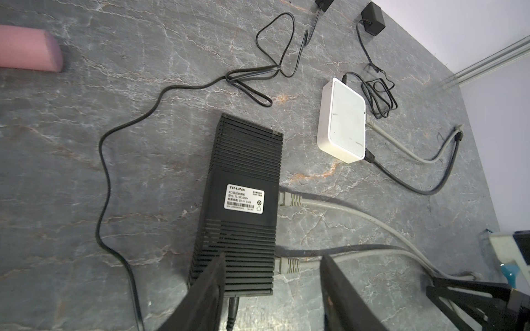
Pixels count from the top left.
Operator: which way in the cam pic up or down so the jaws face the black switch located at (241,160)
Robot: up
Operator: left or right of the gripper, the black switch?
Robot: left
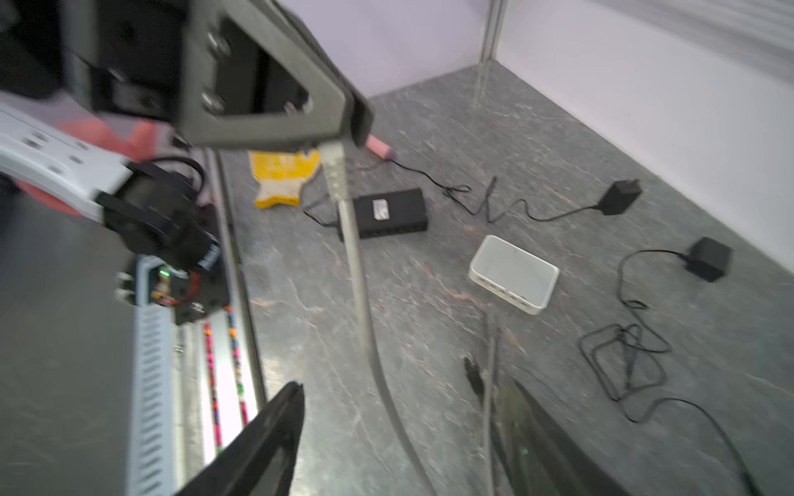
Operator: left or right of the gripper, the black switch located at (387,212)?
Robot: left
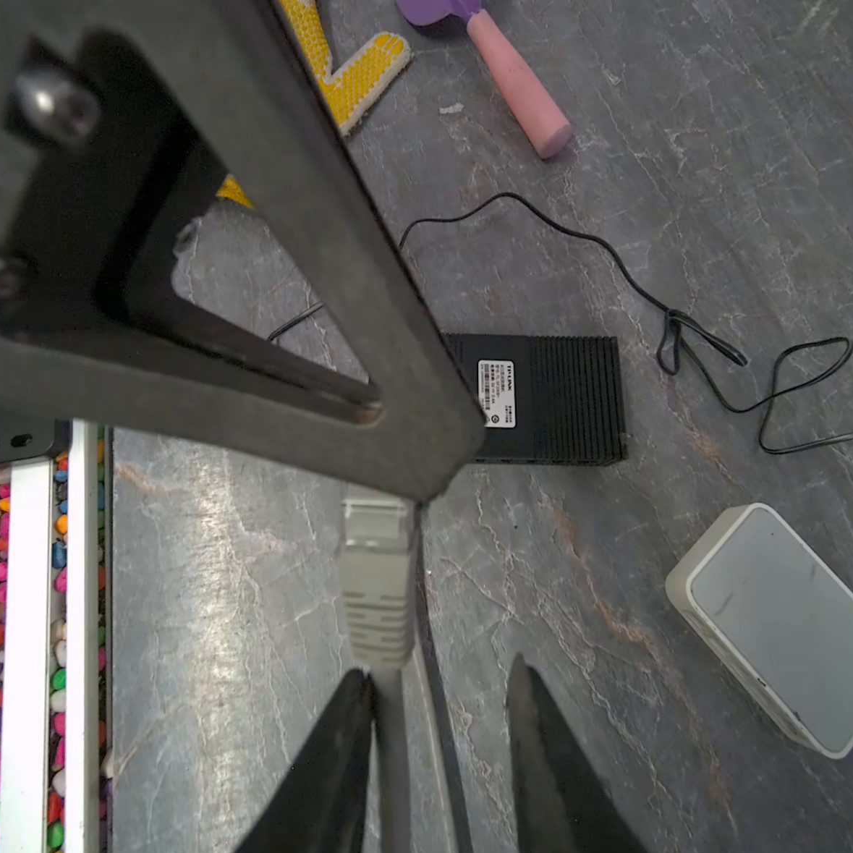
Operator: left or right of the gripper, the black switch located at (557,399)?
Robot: right
